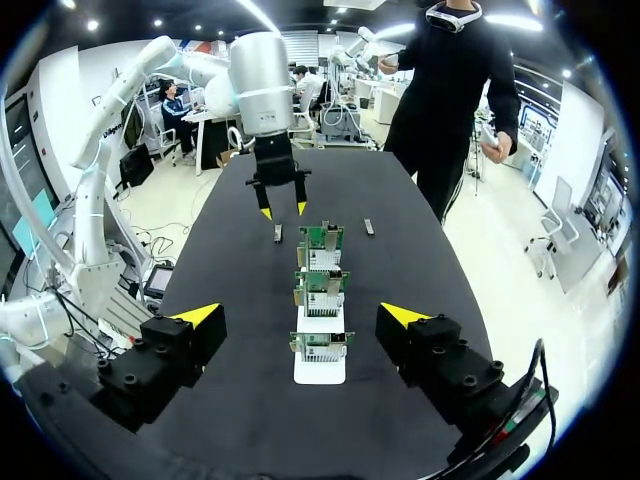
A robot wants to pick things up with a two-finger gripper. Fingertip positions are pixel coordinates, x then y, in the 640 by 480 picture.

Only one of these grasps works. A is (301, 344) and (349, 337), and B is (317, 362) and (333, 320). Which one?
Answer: B

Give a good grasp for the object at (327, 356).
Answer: [[314, 321], [348, 361]]

